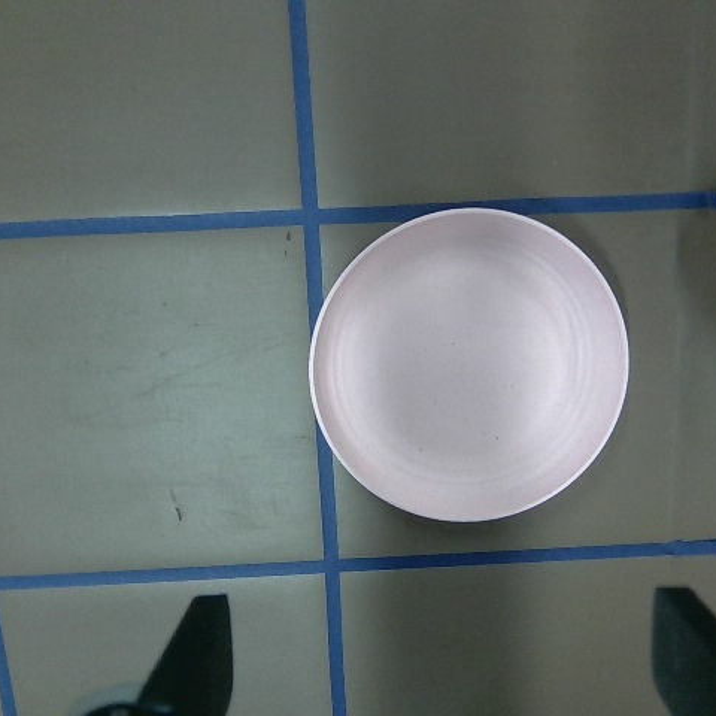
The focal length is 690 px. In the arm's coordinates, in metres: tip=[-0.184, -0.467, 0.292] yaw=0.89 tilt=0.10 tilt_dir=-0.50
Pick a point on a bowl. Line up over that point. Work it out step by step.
Bowl: pixel (470, 349)
Spot straight below the gripper: (393, 358)
Gap right in the image ~ 0.050 m
Gap up in the image ~ 0.005 m
Image right, in the arm's axes = (cos(yaw), sin(yaw)) = (cos(0.89), sin(0.89)) = (0.629, 0.777)
Image up, in the arm's axes = (-sin(yaw), cos(yaw)) = (-0.777, 0.629)
Move = gap right * image right + gap up * image up = 0.050 * (0.629, 0.777) + 0.005 * (-0.777, 0.629) = (0.028, 0.042) m
Goal = tip + move = (-0.184, -0.467) + (0.028, 0.042) = (-0.156, -0.425) m
Distance to move = sqrt(0.028**2 + 0.042**2) = 0.050 m
Lined up before the move (within 0.02 m)? 0.050 >= 0.02, so no
